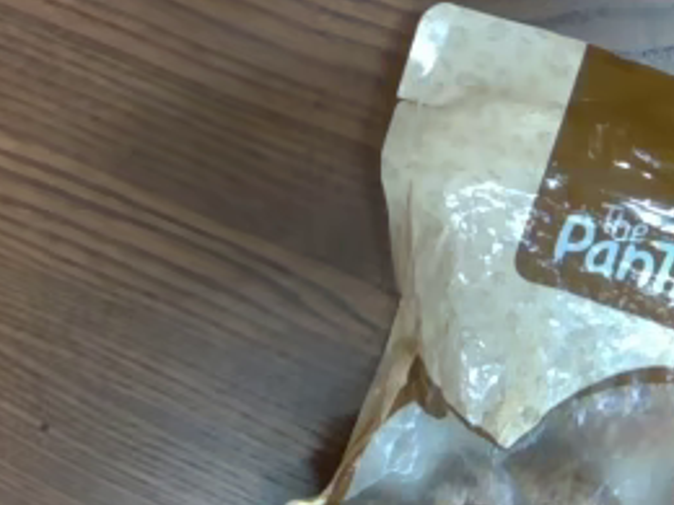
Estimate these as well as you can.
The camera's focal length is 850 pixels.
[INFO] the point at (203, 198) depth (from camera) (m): 0.275
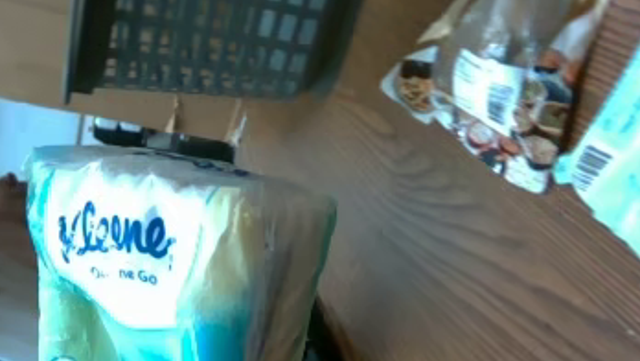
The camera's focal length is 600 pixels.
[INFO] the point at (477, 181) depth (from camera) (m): 0.417
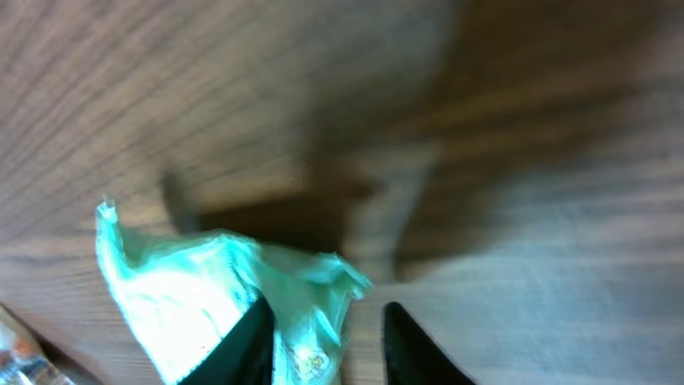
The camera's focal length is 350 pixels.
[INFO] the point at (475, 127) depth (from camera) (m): 0.074
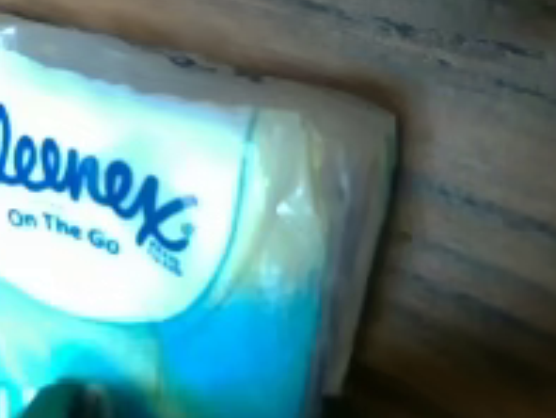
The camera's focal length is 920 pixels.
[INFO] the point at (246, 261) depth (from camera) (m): 0.084
